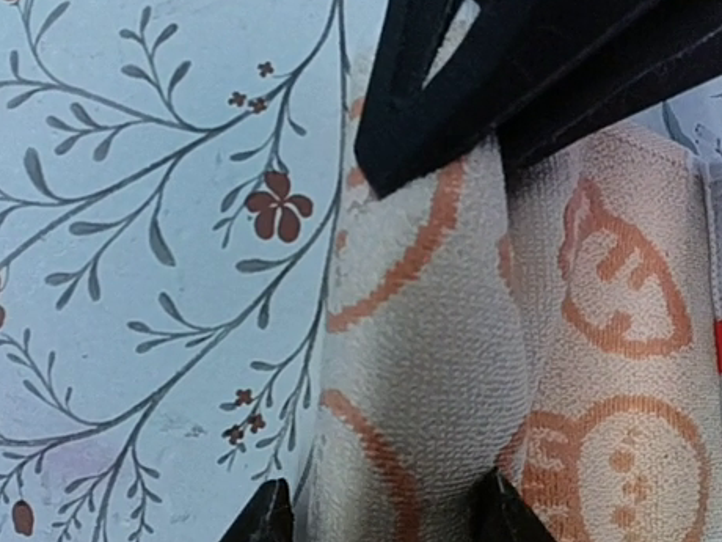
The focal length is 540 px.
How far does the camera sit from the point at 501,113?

7.8 centimetres

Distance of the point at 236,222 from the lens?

11.5 centimetres

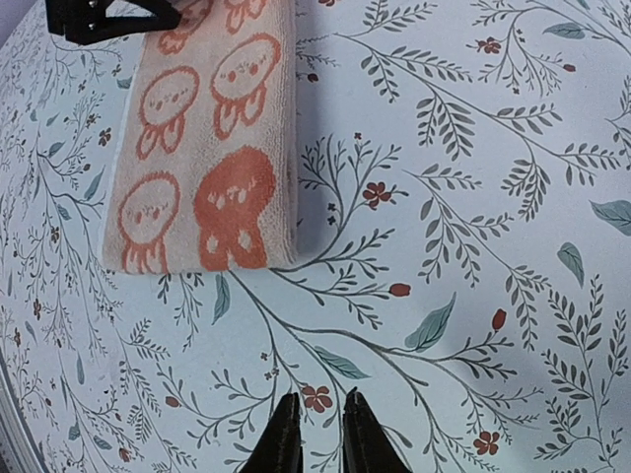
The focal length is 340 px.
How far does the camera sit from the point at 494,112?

15.1 centimetres

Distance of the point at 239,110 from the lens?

18.7 centimetres

